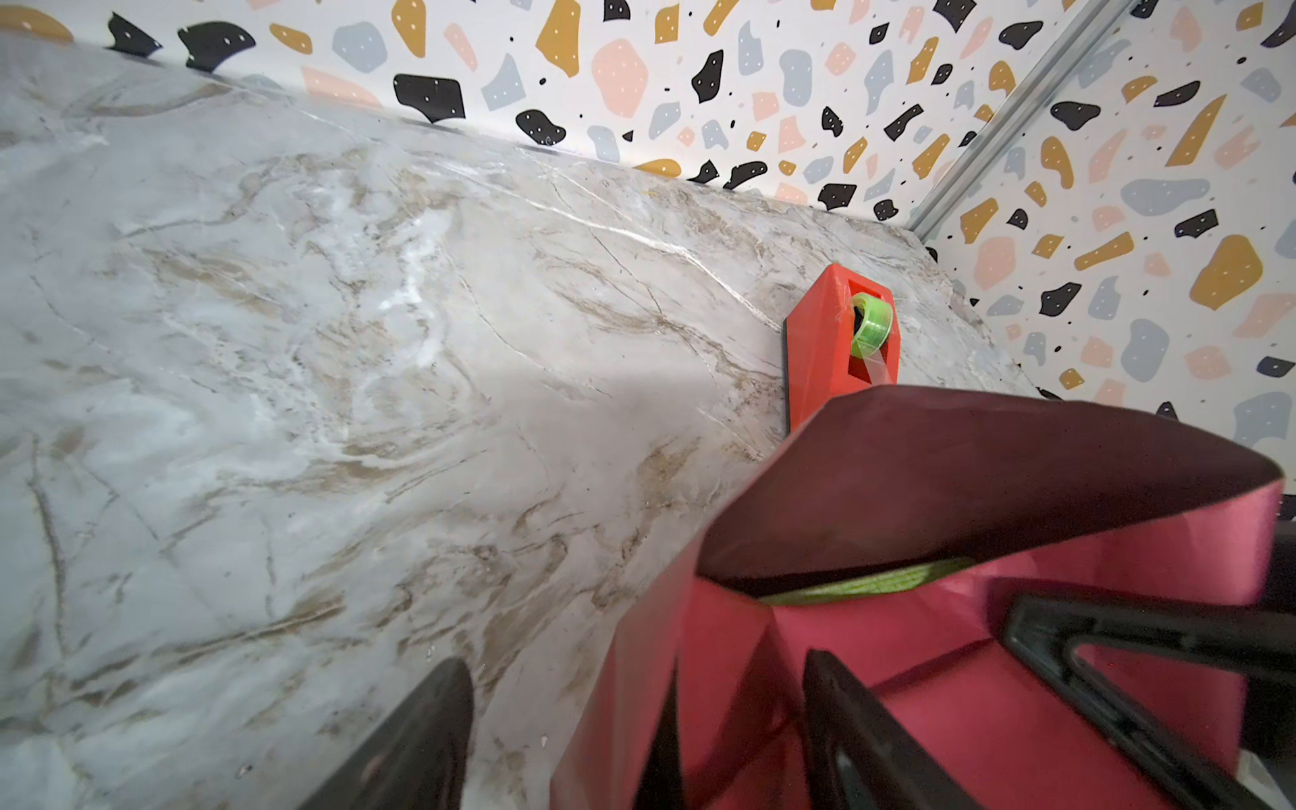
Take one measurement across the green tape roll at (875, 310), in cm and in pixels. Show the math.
Real size ≈ 4.0 cm
Opposite edges: (872, 295), (872, 355)
Apparent size = 355 - 295 = 60 px
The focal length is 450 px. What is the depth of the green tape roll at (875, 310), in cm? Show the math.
Depth = focal length · real size / apparent size = 450 · 4.0 / 60 = 30.0 cm
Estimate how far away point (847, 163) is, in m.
0.583
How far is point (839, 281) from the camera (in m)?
0.343
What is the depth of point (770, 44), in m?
0.453
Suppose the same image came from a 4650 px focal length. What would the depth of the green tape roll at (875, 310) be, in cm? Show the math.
Depth = focal length · real size / apparent size = 4650 · 4.0 / 60 = 310.0 cm
